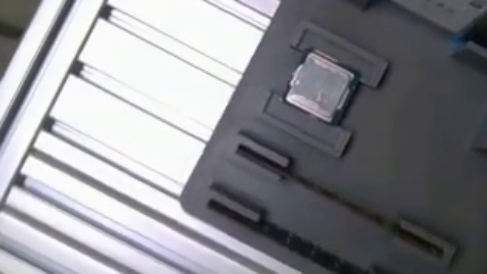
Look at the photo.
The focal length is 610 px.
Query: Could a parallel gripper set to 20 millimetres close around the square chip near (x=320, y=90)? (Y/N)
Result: N.
